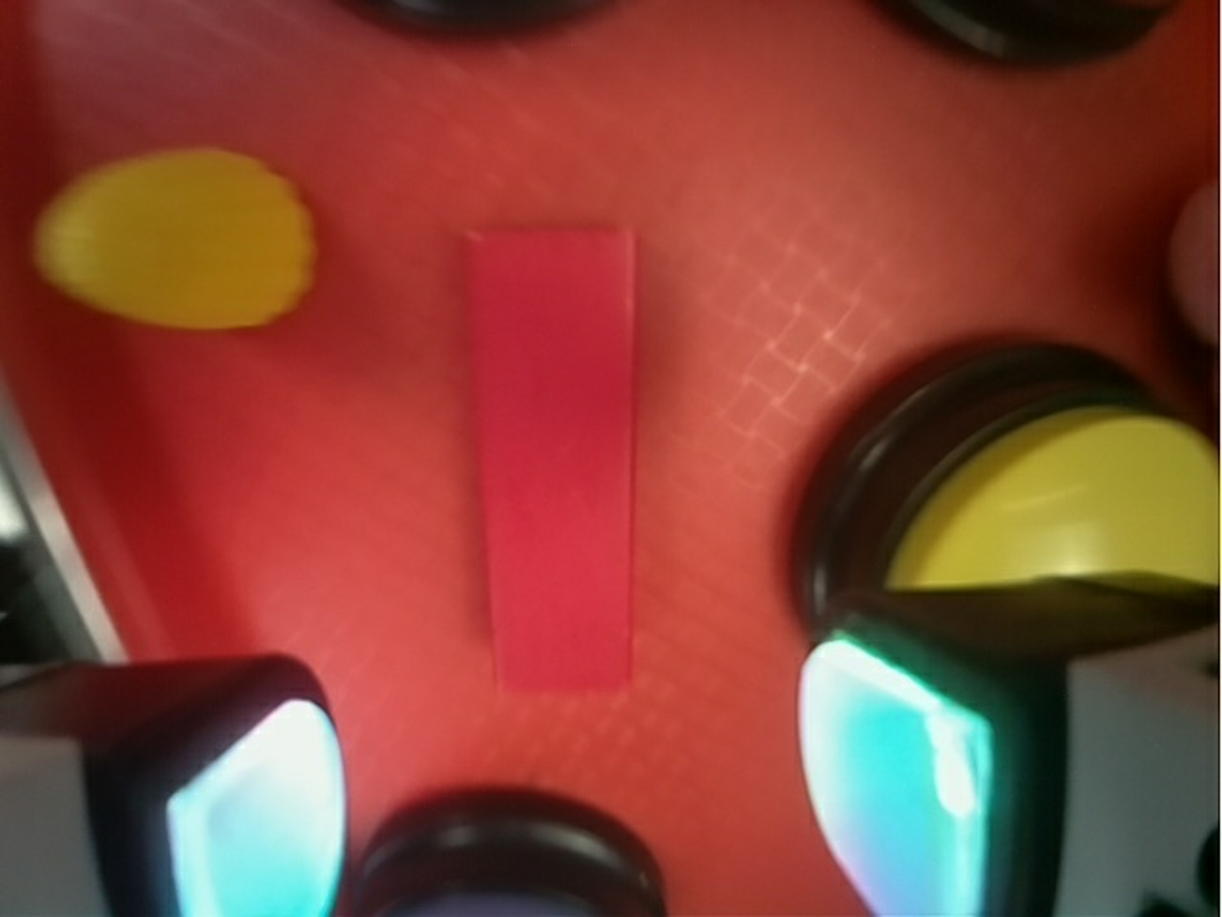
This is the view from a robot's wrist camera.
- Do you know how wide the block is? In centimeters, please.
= 2.7
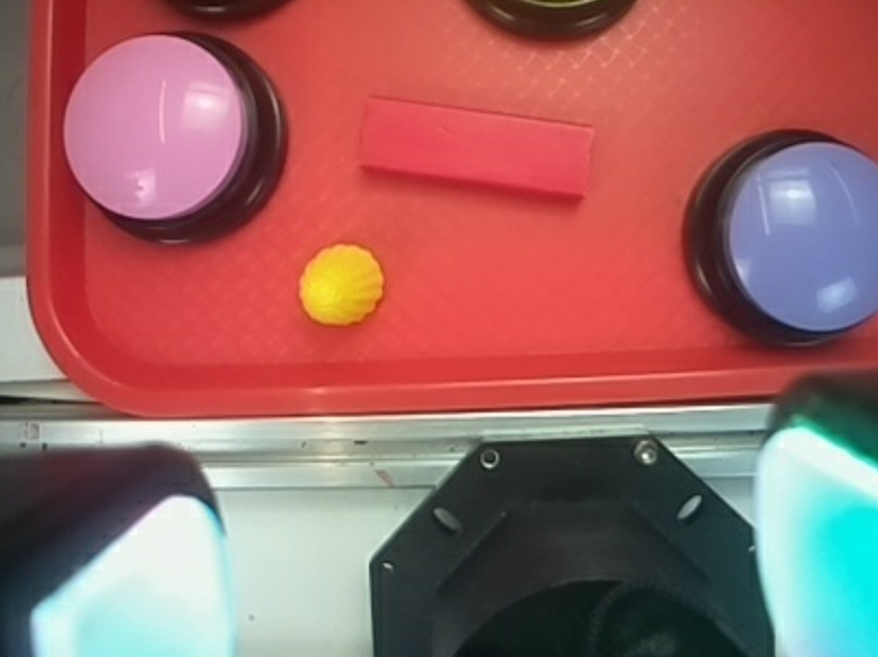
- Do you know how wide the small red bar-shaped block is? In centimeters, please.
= 2.8
